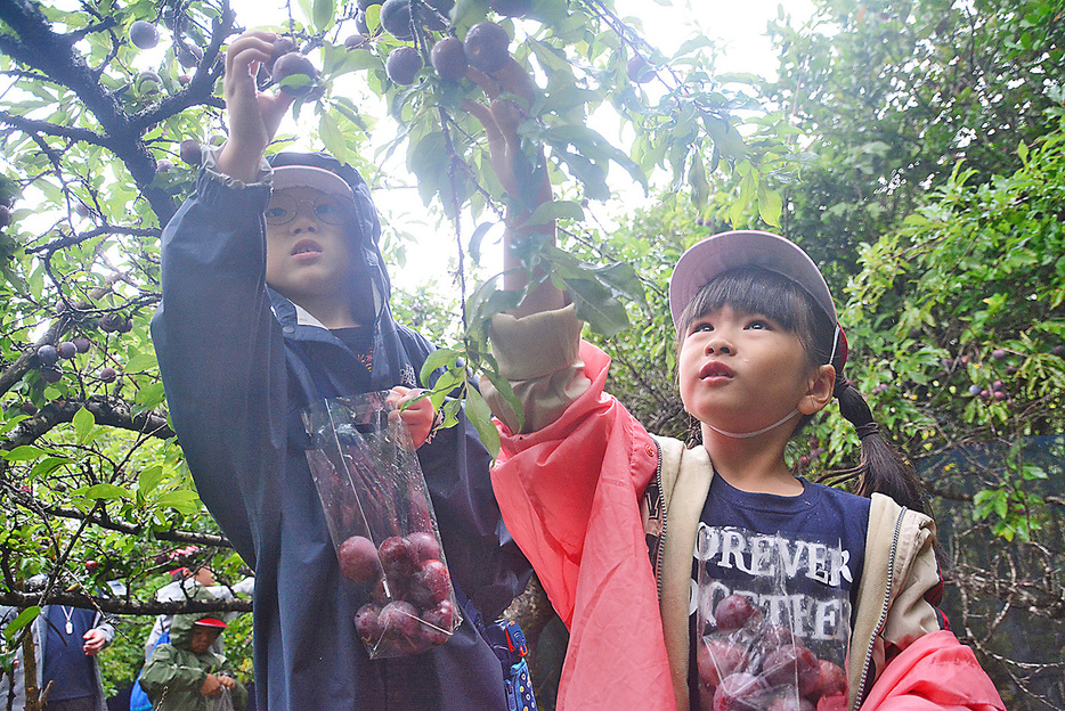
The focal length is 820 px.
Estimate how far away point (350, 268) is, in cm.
90.0
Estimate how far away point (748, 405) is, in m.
0.735
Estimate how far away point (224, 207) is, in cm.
71.1
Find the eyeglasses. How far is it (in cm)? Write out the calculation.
Pixel: (317, 209)
Endpoints: (267, 209), (354, 209)
Apparent size = 354 - 267 = 87 px
Real size ~ 9.4 cm
Distance = focal length * real size / apparent size = 820 * 9.4 / 87 = 88.6 cm
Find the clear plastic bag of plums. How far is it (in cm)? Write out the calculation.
Pixel: (381, 523)
Endpoints: (342, 398), (420, 651)
Apparent size = sqrt((420 - 342)**2 + (651 - 398)**2) = 265 px
Real size ~ 24.7 cm
Distance = focal length * real size / apparent size = 820 * 24.7 / 265 = 76.4 cm
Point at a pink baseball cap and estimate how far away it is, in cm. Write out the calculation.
Pixel: (751, 255)
Endpoints: (681, 255), (831, 294)
Apparent size = sqrt((831 - 681)**2 + (294 - 255)**2) = 155 px
Real size ~ 15.4 cm
Distance = focal length * real size / apparent size = 820 * 15.4 / 155 = 81.5 cm
